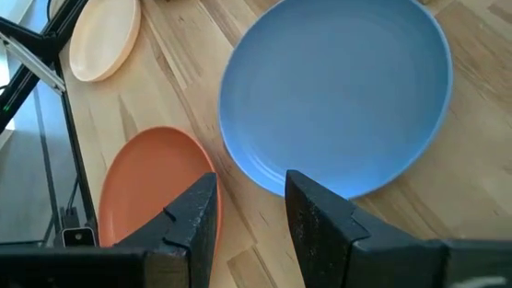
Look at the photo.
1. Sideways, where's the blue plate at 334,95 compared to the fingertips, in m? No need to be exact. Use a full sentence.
The TCP must translate sideways to align with the blue plate at 334,95, by 0.09 meters to the right.
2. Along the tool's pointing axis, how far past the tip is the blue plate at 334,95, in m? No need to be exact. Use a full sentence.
Depth-wise, along the approach, the blue plate at 334,95 lies in front of the fingers by 0.18 meters.
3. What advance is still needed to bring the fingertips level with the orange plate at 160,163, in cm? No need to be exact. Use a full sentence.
Counting only the direction the gripper points, the orange plate at 160,163 is ahead of the jaw tips by 24 centimeters.
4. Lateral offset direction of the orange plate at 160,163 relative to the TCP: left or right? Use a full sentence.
The lateral correction needed for the orange plate at 160,163 is to the left.
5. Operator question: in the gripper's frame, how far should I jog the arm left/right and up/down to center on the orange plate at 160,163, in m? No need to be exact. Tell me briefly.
Shift 0.09 meters to the left and 0.11 meters down.
